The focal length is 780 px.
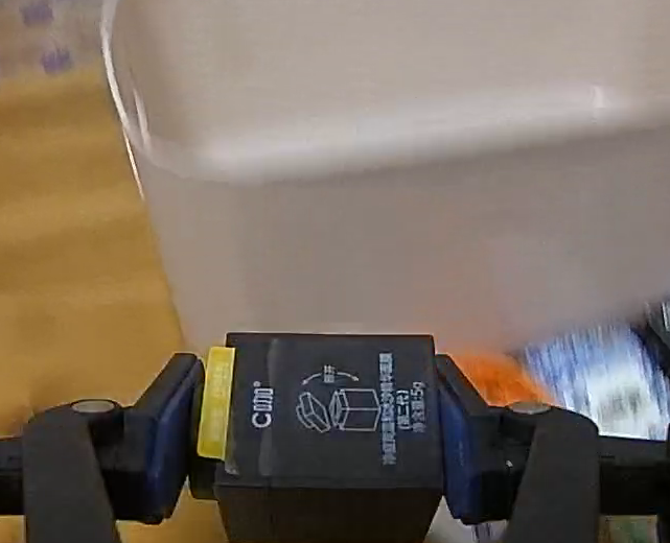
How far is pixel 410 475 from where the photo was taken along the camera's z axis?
4.70 inches

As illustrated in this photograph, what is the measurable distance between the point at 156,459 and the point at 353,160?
0.12m

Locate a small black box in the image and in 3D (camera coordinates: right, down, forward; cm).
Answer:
(326,435), at (-0.1, 2.6, 12.3)

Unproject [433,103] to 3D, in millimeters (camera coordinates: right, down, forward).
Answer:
(56, -95, 433)

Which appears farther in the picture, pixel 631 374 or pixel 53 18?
pixel 53 18

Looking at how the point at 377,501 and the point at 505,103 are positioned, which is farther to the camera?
the point at 505,103

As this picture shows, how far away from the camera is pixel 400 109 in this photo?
1.411 ft

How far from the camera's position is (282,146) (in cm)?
40.8

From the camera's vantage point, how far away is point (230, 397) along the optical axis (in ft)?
0.42

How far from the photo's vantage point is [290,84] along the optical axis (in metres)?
0.41

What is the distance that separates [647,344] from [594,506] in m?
0.24

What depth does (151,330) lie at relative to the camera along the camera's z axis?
32.2 centimetres

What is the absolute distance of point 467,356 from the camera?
0.28m

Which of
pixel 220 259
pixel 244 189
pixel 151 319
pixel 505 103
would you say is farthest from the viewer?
pixel 505 103

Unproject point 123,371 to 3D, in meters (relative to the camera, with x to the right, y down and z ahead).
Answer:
(-0.084, 0.041, 0.304)

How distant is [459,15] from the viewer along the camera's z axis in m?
0.41

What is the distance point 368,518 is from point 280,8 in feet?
1.01

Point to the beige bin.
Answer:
(447, 133)

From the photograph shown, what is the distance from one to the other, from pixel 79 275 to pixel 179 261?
0.431 feet
